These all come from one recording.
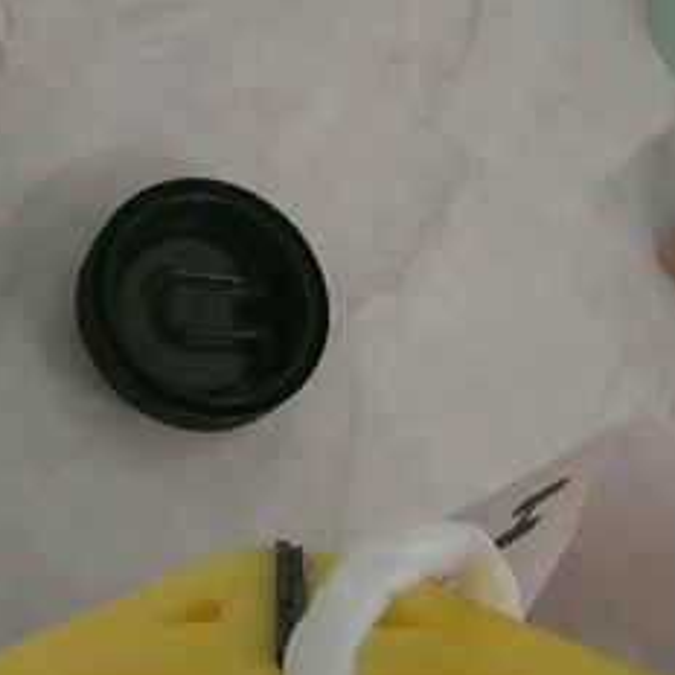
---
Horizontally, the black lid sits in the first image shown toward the left.
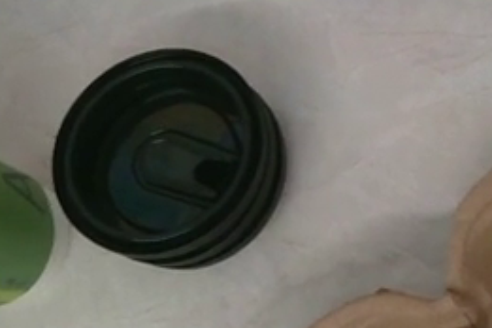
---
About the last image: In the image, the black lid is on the left.
